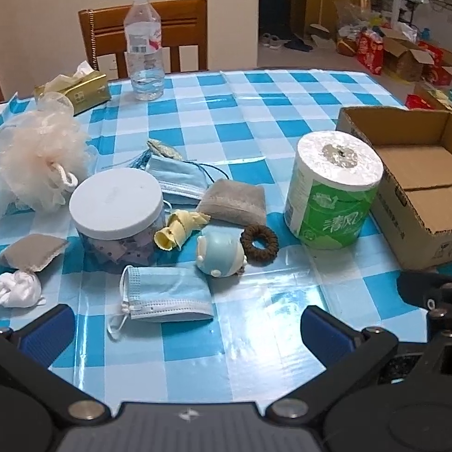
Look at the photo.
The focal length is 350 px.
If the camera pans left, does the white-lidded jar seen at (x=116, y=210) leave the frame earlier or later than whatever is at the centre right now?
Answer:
later
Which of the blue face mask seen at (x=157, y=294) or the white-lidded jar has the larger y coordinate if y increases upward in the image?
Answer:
the white-lidded jar
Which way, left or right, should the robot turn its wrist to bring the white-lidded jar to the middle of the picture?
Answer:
left
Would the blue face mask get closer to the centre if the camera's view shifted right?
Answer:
no
